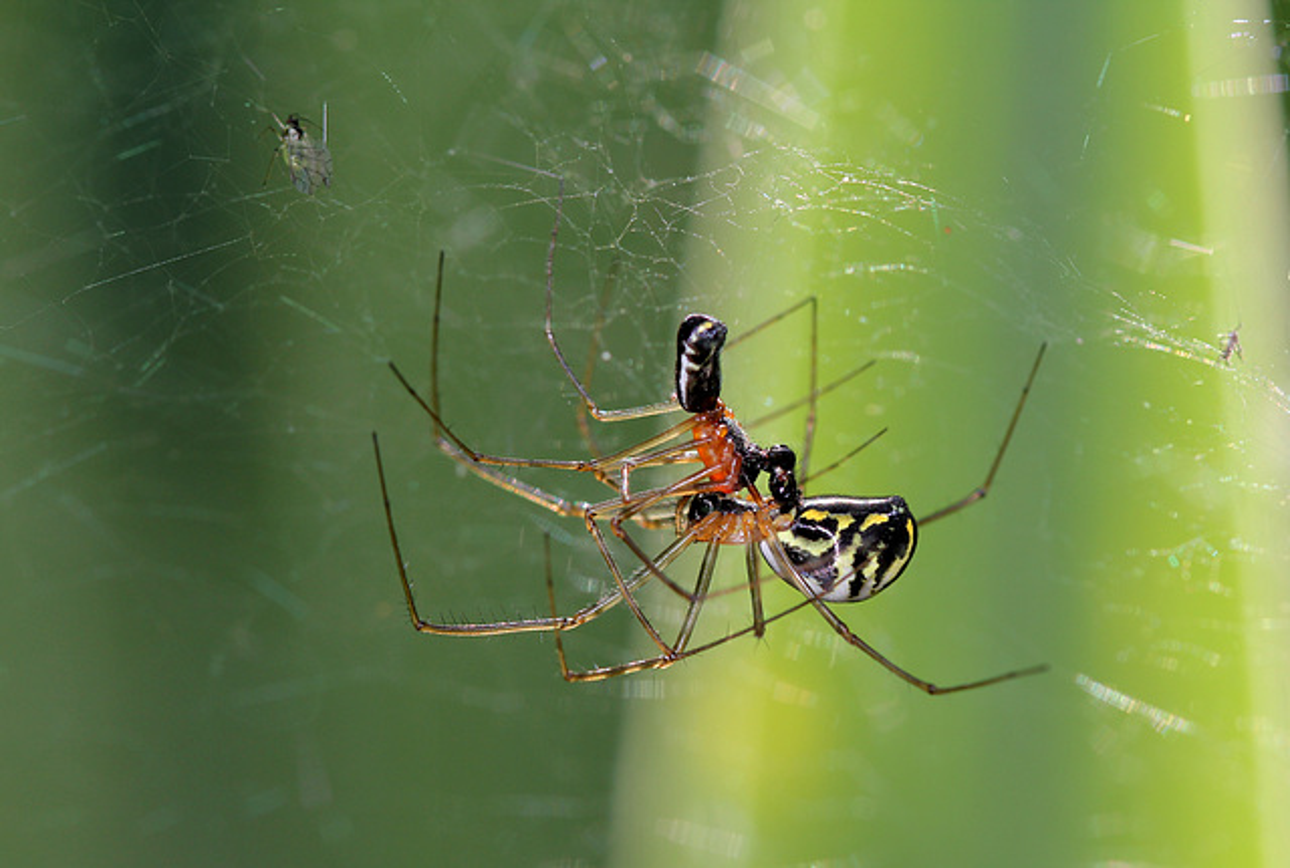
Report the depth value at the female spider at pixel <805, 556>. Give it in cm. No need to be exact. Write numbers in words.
Three centimetres.

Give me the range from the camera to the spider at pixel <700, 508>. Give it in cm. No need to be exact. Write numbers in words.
Three centimetres.

